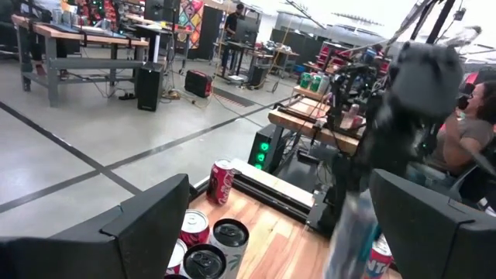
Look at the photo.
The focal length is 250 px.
In the camera image, the black lid at 231,233 is present on which side of the silver can at 357,229: left or right?
Left
If the black lid at 231,233's image x-coordinate (increasing rightward) were mistakenly reported using the silver can at 357,229's, would the value be too small or too large?
Too large
